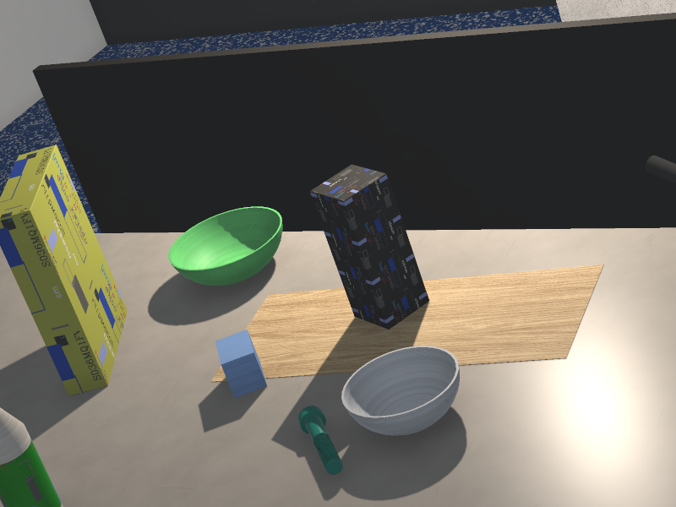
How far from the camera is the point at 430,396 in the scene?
205.8 centimetres

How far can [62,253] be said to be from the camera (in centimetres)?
229.2

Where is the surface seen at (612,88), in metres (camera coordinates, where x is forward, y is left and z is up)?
(2.462, -0.382, 0.230)

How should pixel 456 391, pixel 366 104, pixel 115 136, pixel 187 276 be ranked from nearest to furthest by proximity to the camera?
pixel 456 391, pixel 187 276, pixel 366 104, pixel 115 136

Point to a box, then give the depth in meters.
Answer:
[370,246], 2.186 meters

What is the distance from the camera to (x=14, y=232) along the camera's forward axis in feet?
7.313

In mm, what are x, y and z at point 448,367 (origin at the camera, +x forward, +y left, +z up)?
(2046, -128, -133)

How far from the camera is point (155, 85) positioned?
2892 mm

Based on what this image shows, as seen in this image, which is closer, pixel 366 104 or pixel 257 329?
pixel 257 329

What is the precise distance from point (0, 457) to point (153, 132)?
1.038 m

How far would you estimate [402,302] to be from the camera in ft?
7.333

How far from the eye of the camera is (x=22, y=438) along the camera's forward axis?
79.74 inches

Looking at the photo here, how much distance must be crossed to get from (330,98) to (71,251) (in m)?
0.571

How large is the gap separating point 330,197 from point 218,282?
0.336 meters

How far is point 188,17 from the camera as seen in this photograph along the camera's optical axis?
5475 millimetres

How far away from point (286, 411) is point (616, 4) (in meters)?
1.548

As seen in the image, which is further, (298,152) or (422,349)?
(298,152)

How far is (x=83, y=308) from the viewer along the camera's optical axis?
2318mm
